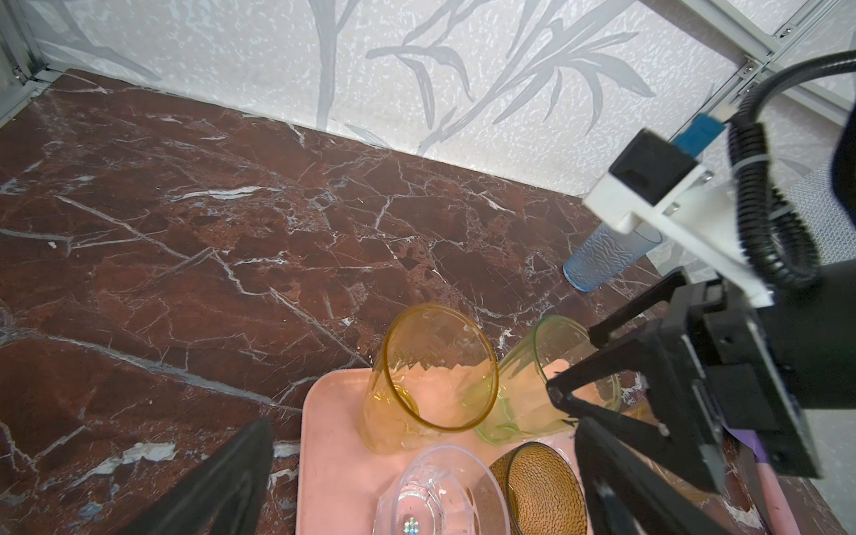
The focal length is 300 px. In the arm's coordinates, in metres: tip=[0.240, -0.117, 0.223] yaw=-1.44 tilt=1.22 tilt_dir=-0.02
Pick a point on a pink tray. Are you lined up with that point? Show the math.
Pink tray: at (346, 476)
Where the gripper would land if it went straight down: (325, 508)
Error right in the image ≈ 0.014 m
Error up in the image ≈ 0.021 m
Image right, in the arm's axes = (cos(yaw), sin(yaw)) = (cos(-1.44), sin(-1.44)) = (0.130, -0.991)
Image up, in the arm's axes = (-sin(yaw), cos(yaw)) = (0.991, 0.130)
Move = error right × image right + error up × image up = 0.014 × (0.130, -0.991) + 0.021 × (0.991, 0.130) = (0.023, -0.011) m
Goal = tip + move = (0.240, -0.117) + (0.023, -0.011) = (0.263, -0.128) m
Distance to move = √(0.023² + (-0.011)²) = 0.025 m
Lined up (within 0.02 m)? 0.025 ≥ 0.02, so no
